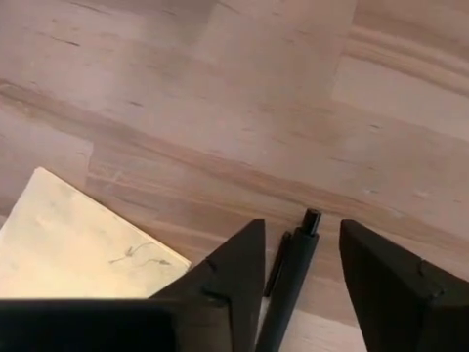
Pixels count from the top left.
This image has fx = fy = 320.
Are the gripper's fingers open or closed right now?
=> They are open.
how far ahead of the gripper tips is the black pen at 286,274 along its axis
Use cm. Return JSON.
=> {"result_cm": 1.1}
By how much, and which way, is the black pen at 286,274 off to the side of the gripper in cm? Return JSON. Positive means left.
=> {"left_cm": 0.7}
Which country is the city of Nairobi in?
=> Kenya
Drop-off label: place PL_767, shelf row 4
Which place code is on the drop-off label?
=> The place code on the label is PL_767.
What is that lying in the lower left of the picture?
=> It is a pale yellow piece of paper, like a sticky note, with a small dark scribble near one corner.
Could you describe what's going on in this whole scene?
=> A dark gripper is reaching down over a light wooden surface, with a slim black pen or marker between its fingers. A pale yellow piece of paper with a small scribble lies to the left. The rest of the surface is mostly empty.
